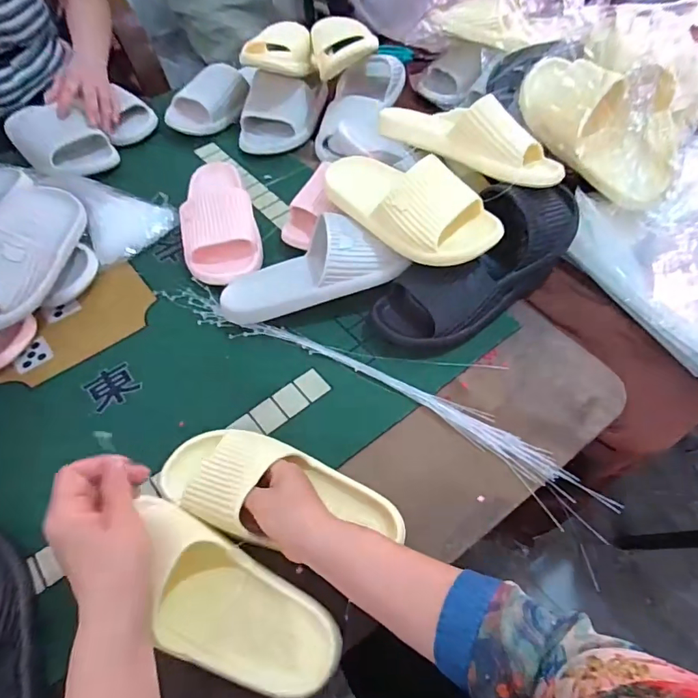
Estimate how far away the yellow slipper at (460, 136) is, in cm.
55.9
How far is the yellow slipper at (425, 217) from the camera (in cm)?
54.0
